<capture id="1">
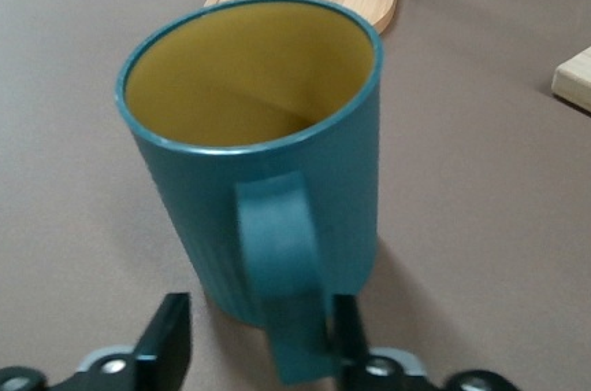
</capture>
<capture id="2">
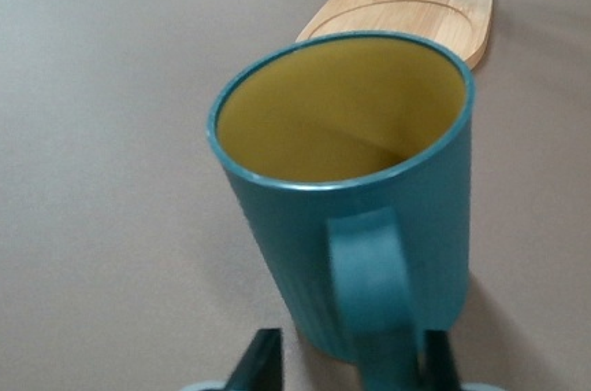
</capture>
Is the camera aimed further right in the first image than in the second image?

Yes.

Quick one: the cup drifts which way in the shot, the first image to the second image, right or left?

Right.

